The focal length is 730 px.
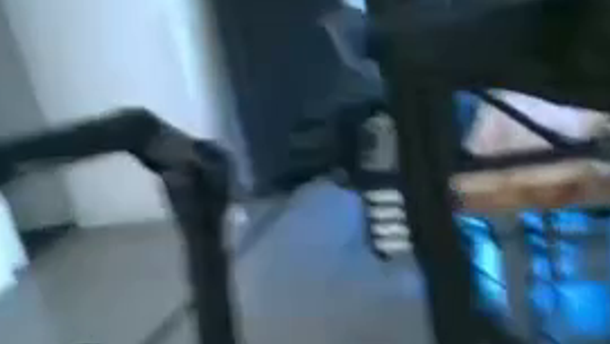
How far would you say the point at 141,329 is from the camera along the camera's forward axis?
10.809ft

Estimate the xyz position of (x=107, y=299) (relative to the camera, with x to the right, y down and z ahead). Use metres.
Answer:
(-1.028, 0.660, 3.699)

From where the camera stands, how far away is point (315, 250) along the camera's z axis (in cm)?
373.6

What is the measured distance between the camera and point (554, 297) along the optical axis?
2.565 metres

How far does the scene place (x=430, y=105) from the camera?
59.5cm

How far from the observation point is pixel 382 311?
116.52 inches

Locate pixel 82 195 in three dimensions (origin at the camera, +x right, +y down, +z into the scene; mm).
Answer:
(-1470, 150, 4729)

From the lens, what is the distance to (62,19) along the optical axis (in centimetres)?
419.7

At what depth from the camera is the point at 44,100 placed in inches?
170.89

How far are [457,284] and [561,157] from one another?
47.92 inches

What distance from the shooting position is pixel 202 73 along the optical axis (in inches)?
168.51

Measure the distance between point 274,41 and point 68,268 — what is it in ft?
5.875

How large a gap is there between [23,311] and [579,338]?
2766 millimetres

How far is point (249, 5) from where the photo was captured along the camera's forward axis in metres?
4.092

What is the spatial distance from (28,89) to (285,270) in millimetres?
1988

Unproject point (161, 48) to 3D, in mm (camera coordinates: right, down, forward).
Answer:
(-818, -695, 4185)
